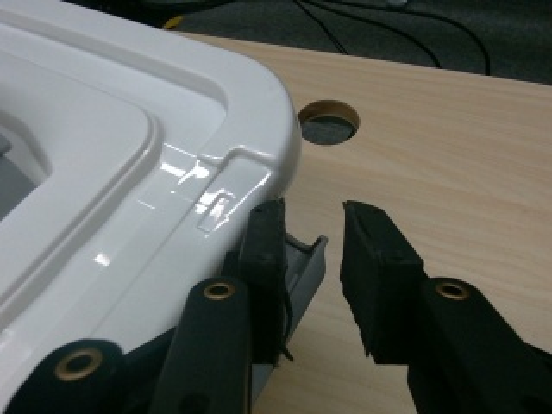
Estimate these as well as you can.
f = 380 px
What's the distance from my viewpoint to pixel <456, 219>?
23.6 centimeters

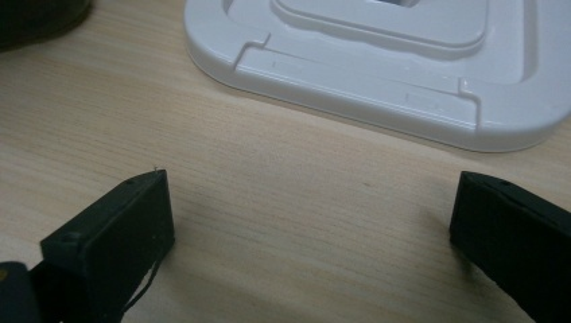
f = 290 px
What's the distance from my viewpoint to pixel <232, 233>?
9.6 centimeters

